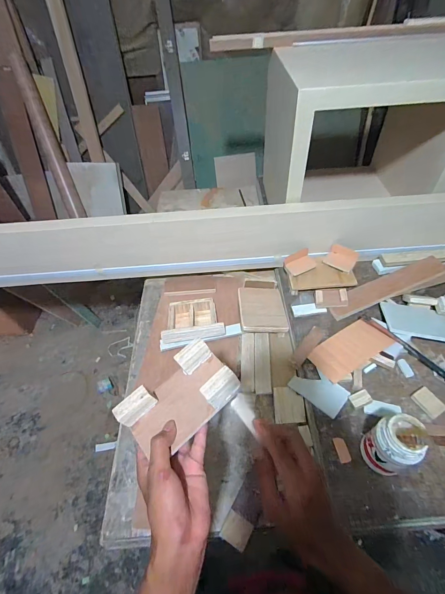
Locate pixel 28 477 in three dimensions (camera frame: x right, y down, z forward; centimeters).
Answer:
(-88.8, 82.7, 135.9)

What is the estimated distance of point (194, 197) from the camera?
128.2 cm

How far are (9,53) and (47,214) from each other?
2.809ft

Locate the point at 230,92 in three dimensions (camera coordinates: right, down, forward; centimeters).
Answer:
(4.6, -120.6, 176.2)

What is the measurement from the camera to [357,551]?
1.019ft

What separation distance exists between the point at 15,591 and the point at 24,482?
1.239 ft

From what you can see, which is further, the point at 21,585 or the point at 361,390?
the point at 21,585

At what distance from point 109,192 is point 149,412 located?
1.843 m

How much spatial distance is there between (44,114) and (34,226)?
108.3 cm

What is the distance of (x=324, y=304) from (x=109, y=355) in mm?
1369

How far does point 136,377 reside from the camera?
0.757 meters

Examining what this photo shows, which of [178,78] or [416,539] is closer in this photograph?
[416,539]

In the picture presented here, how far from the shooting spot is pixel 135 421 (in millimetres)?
353

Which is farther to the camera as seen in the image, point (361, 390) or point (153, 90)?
point (153, 90)

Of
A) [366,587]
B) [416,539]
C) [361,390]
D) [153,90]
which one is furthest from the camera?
[153,90]

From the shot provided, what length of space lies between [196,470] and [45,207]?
2157mm

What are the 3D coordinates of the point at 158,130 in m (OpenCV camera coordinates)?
(-0.443, -1.151, 2.074)

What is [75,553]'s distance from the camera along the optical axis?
46.21 inches

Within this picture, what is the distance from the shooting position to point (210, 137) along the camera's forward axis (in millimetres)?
1930

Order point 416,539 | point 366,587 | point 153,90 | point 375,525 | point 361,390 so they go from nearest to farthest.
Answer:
point 366,587 → point 375,525 → point 361,390 → point 416,539 → point 153,90

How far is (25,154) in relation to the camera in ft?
6.084

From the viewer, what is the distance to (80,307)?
1806 mm

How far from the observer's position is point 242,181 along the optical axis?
202.9 centimetres
